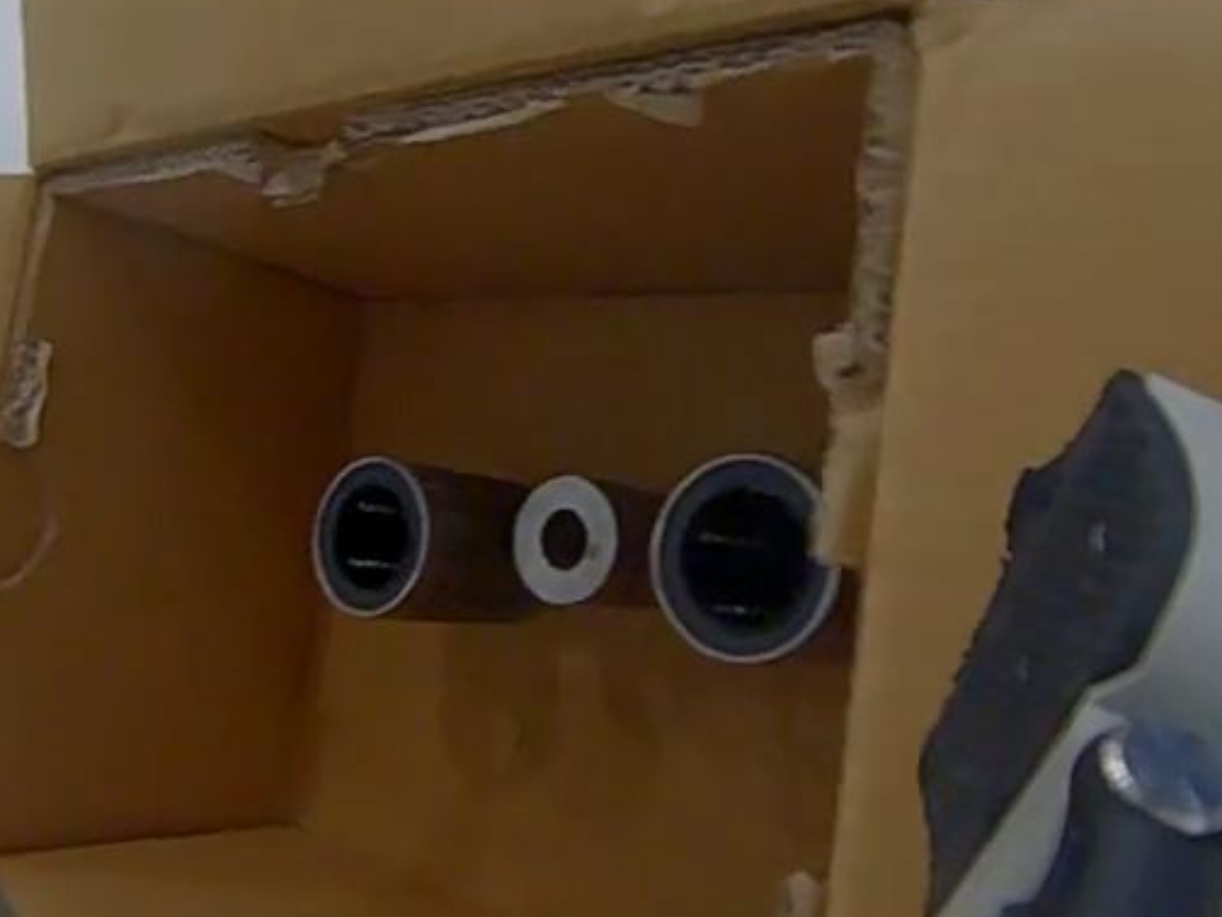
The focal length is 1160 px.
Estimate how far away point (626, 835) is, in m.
0.365
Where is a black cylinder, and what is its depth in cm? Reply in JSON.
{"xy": [740, 581], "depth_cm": 29.2}
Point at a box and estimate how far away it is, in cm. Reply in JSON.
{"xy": [580, 127], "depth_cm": 25.0}
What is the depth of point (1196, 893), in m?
0.068
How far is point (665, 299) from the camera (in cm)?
39.2
